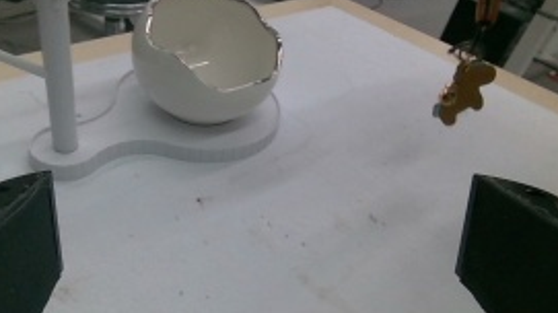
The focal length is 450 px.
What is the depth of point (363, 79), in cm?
57.6
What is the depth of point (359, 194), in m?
0.399
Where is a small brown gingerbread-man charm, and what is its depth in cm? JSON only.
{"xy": [460, 97], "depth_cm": 35.5}
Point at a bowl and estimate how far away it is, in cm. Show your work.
Pixel: (206, 44)
Edges: (132, 54), (281, 54)
Size in pixels = 281 − 132 = 149 px
Actual size ≈ 13.5 cm
Depth = focal length × actual size / size in pixels = 450 × 13.5 / 149 = 40.8 cm
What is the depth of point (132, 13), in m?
1.190
